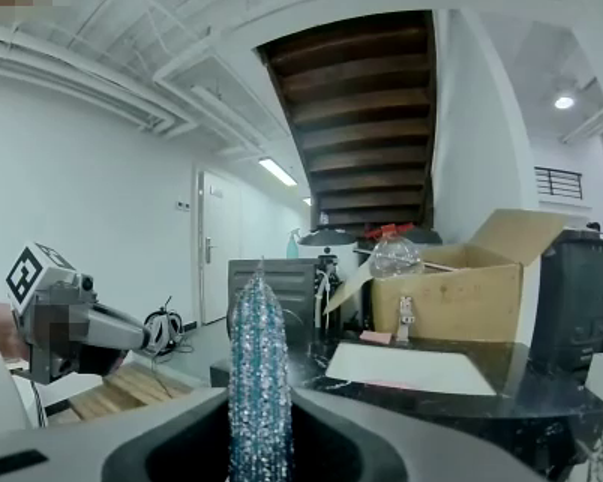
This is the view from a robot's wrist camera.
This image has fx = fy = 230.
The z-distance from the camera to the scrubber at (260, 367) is 7.2 cm.
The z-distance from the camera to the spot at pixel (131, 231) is 178.4 cm.
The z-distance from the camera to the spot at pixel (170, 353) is 171.2 cm.
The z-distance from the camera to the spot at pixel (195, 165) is 266.4 cm.
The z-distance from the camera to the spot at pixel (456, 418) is 32.1 cm.
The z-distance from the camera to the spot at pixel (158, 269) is 203.7 cm.
